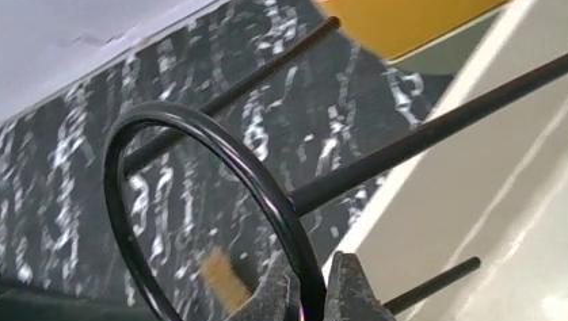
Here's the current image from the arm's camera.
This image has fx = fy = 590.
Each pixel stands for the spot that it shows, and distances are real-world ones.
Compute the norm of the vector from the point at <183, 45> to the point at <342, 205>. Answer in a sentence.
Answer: The real-world distance between the point at <183, 45> and the point at <342, 205> is approximately 0.303m.
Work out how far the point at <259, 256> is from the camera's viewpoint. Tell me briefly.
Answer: Measured from the camera, the point at <259, 256> is 0.544m away.
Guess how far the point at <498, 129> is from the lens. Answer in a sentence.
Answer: The distance from the camera to the point at <498, 129> is 0.336m.
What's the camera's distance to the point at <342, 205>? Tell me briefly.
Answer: The depth of the point at <342, 205> is 0.503m.
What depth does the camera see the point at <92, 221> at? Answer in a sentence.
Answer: In this image, the depth of the point at <92, 221> is roughly 0.714m.
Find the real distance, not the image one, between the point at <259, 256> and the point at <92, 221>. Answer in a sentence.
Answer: The Euclidean distance from the point at <259, 256> to the point at <92, 221> measures 0.263m.
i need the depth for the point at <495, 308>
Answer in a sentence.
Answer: Seen from the camera, the point at <495, 308> lies at a depth of 0.395m.
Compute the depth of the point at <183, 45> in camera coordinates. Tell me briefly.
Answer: The point at <183, 45> appears at a camera distance of 0.695m.
